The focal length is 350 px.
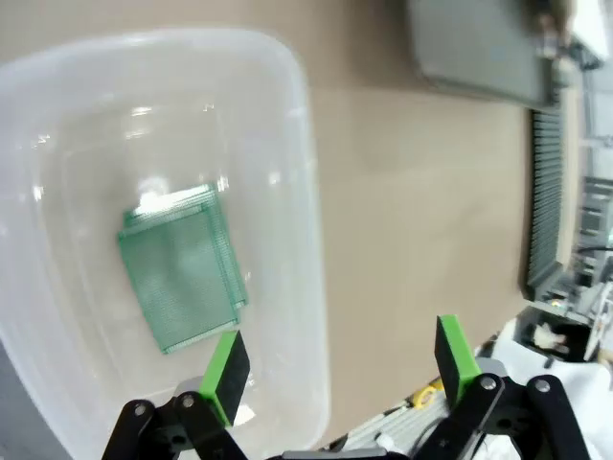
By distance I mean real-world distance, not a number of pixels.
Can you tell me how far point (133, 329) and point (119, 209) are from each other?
0.356 ft

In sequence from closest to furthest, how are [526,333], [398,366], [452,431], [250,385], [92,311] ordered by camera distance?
1. [452,431]
2. [92,311]
3. [250,385]
4. [398,366]
5. [526,333]

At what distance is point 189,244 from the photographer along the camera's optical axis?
0.290 meters

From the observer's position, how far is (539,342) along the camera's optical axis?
2488 mm

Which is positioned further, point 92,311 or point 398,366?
point 398,366

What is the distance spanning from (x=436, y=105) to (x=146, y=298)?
15.74 inches

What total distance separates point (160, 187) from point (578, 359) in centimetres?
320.4

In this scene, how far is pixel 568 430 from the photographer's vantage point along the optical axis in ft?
0.205

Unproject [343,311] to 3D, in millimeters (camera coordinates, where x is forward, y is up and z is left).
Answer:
(401, -90, -43)

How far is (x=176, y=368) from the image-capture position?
307 millimetres

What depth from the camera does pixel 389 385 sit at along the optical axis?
48.2 cm

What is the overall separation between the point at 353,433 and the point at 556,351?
2.791 meters

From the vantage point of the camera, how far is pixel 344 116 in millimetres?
343

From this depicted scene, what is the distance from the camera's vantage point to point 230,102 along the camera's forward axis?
0.282 metres

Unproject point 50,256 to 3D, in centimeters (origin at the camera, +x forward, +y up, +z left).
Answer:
(23.0, -1.7, 21.0)

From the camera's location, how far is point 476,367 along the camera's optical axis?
0.099 m

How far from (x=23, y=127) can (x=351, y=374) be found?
45.2 centimetres

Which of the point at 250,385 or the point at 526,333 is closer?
the point at 250,385

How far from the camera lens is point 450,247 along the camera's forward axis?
0.481m

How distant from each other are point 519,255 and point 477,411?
2.153ft

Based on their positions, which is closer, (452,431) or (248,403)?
(452,431)

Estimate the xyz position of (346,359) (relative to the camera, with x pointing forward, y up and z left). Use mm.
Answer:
(422, -159, -51)

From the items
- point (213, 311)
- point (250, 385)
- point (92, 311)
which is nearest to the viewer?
point (92, 311)
